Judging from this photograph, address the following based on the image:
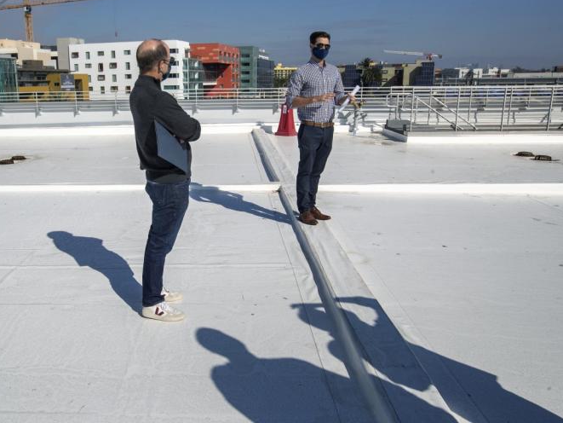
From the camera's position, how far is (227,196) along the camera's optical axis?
16.7ft

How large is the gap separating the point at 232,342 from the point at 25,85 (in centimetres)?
6671

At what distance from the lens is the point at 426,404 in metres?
1.81

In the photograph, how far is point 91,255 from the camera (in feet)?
10.9

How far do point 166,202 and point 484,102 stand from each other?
11.6 meters

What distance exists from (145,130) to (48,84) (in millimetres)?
67953

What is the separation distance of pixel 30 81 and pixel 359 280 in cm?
6750

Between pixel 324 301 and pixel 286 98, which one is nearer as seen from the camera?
pixel 324 301

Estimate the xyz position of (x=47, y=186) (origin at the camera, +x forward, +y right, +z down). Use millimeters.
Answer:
(5089, -2674, -285)

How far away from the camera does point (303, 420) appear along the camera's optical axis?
1.75m

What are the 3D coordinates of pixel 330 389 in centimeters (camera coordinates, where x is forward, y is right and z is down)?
(194, 19, 72)

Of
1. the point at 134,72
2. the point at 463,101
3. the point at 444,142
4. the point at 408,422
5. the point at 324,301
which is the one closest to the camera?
the point at 408,422

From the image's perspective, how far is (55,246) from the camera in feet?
11.4

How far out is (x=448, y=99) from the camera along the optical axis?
478 inches

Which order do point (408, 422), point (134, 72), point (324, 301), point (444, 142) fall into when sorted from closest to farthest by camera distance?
point (408, 422)
point (324, 301)
point (444, 142)
point (134, 72)

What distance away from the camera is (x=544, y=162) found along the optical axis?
728 cm

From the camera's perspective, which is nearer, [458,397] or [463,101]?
[458,397]

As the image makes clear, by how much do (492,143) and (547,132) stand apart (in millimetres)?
1291

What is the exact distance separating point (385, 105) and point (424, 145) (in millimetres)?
9829

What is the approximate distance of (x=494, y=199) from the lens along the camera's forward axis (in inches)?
201

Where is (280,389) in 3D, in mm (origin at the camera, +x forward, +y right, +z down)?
(1927, -8, 717)

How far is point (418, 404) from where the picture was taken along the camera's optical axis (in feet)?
5.93

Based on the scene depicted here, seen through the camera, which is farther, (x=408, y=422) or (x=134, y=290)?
(x=134, y=290)
